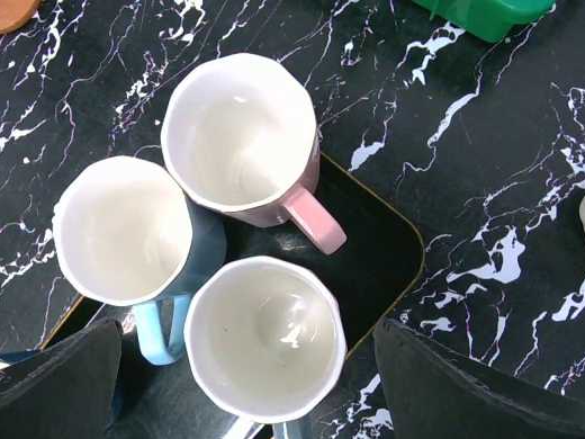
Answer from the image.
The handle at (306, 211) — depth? 23.2 cm
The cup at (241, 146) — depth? 31.6 cm
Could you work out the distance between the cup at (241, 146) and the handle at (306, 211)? 10.9 cm
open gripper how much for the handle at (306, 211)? 1.6 cm
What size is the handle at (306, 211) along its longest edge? 3.8 cm
